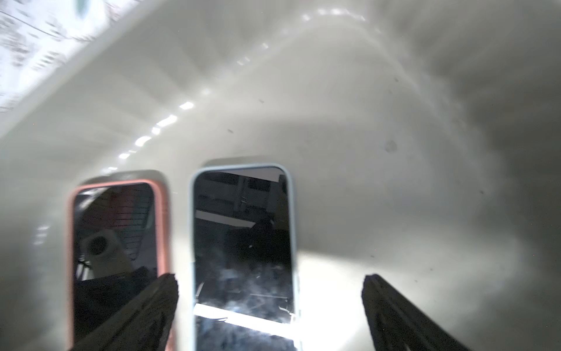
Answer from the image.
<question>Give the end-effector-frame move to the phone near (246,310), all three parts.
[A] 2.0 centimeters to the right, 5.4 centimeters up and 2.1 centimeters forward [B] 2.0 centimeters to the right, 5.4 centimeters down and 2.1 centimeters forward [C] 2.0 centimeters to the left, 5.4 centimeters up and 2.1 centimeters forward [D] 2.0 centimeters to the left, 5.4 centimeters down and 2.1 centimeters forward</question>
<answer>D</answer>
